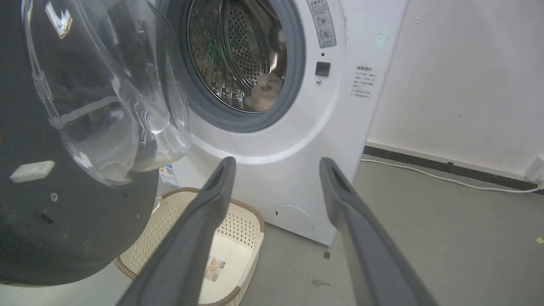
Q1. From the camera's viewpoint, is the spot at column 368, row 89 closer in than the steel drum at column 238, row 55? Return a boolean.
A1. true

